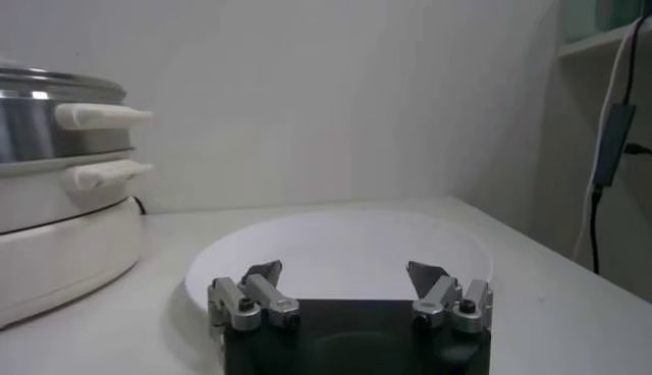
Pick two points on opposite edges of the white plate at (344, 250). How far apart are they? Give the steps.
Physical size ≈ 31.4 cm
Edges: (192, 264), (485, 248)
Size in the image = √((485 - 192)² + (264 - 248)²) = 293 px
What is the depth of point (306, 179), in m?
0.718
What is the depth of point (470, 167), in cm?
75.7
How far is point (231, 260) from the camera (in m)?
0.391
